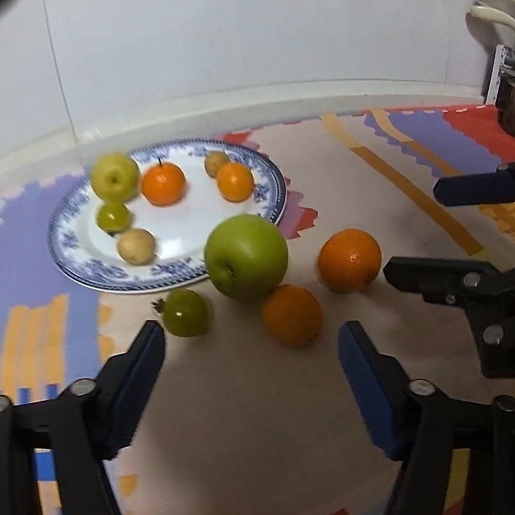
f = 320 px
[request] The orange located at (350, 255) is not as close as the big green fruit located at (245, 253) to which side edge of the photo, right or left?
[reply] left
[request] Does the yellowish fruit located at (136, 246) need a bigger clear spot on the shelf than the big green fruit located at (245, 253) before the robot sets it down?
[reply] no
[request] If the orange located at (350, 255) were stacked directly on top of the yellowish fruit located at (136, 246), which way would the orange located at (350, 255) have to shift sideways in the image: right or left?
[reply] left
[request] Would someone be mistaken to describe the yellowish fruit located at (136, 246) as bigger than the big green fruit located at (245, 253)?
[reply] yes
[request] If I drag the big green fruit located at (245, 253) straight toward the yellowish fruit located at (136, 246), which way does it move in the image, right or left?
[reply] left
